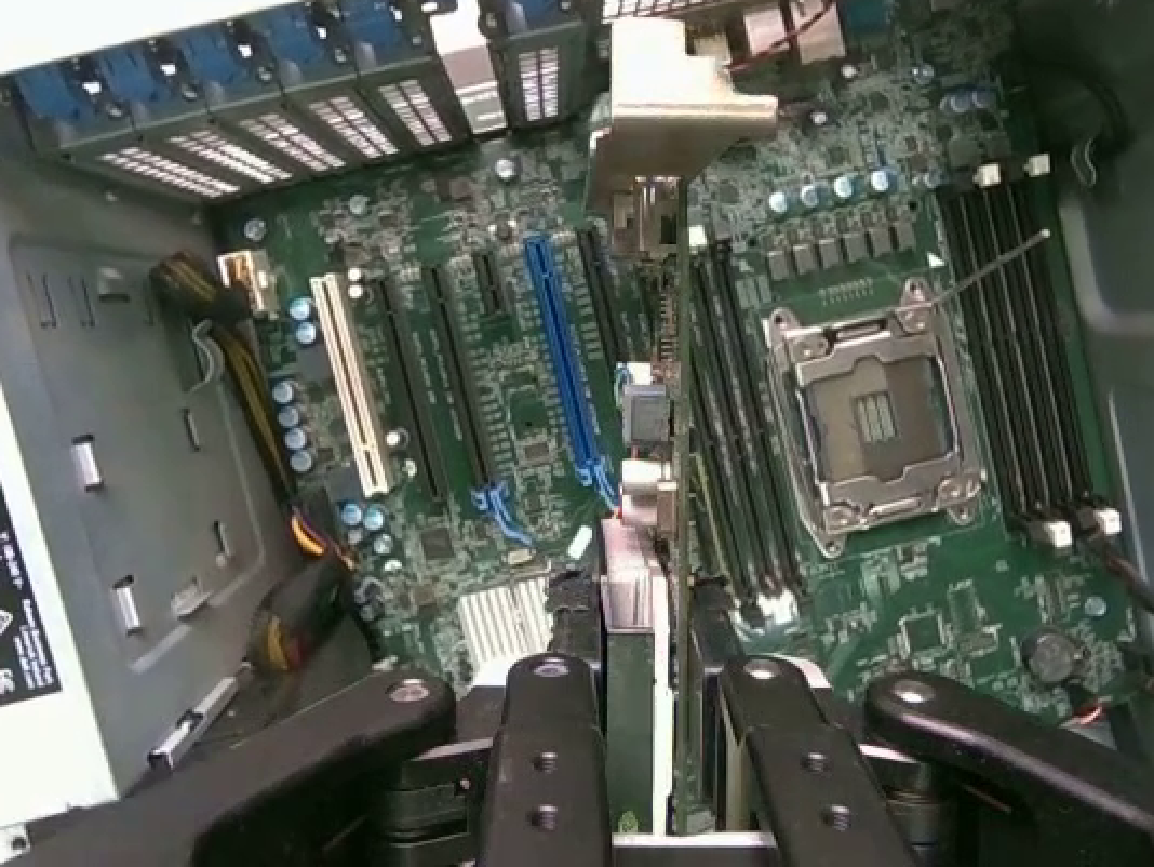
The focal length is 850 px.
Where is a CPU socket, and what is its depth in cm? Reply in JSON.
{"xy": [878, 422], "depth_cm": 33.9}
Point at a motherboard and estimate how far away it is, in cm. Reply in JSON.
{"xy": [450, 325], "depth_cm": 32.7}
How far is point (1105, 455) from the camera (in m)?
0.34
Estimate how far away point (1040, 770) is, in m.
0.09
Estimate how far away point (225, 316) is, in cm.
27.7
